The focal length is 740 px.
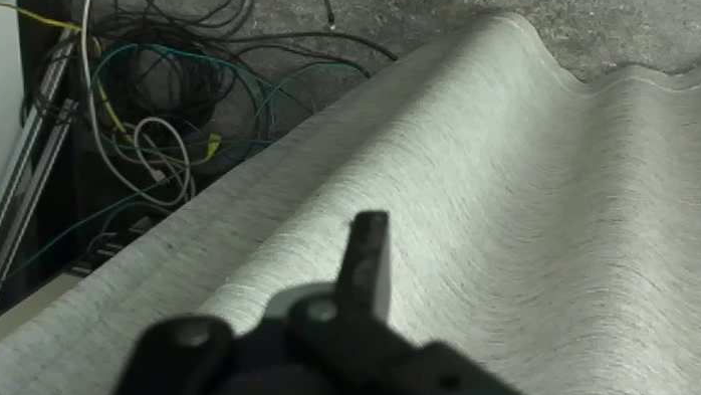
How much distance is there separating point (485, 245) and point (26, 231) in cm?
160.9

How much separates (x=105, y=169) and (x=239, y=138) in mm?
416

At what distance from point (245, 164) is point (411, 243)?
0.315 m

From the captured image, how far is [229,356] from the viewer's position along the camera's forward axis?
0.113 metres

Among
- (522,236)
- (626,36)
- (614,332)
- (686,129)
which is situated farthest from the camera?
(626,36)

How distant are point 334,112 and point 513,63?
334mm

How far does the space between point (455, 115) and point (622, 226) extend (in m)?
0.274

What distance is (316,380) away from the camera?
113 mm

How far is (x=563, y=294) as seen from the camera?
672 millimetres

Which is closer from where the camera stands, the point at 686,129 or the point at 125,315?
the point at 125,315

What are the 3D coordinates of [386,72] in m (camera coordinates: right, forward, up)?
(0.069, 1.400, 0.239)

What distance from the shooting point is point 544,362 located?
585mm

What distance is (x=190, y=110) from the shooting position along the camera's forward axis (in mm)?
2083

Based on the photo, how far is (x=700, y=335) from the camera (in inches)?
24.95

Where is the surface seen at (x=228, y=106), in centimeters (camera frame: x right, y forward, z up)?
(-32.4, 203.4, 24.9)

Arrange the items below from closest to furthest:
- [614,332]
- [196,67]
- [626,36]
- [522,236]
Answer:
[614,332]
[522,236]
[626,36]
[196,67]

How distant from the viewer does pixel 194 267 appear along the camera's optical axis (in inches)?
28.78

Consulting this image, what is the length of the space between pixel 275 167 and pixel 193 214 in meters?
0.164

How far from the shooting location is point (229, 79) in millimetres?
2001

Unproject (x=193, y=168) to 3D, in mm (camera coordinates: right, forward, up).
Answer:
(-418, 2061, 82)

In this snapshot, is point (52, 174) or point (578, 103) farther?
point (52, 174)

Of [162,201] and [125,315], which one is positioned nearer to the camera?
[125,315]

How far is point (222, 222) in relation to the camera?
811 mm
